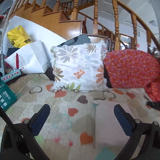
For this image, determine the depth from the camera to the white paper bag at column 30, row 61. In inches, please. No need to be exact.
Approximately 22 in.

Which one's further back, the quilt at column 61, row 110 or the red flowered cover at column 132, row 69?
It's the red flowered cover.

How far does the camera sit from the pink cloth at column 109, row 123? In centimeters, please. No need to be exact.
24 cm, roughly.

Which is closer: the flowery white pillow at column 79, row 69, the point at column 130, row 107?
The point at column 130, row 107 is closer.

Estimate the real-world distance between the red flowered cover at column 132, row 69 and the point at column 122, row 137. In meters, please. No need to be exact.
Approximately 0.59 m.

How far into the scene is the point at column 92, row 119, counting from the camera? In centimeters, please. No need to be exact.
I'd say 32 cm.

